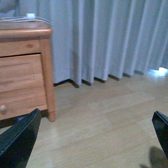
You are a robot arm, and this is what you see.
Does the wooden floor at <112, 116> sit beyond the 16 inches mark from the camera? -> Yes
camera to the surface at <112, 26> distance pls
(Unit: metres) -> 0.89
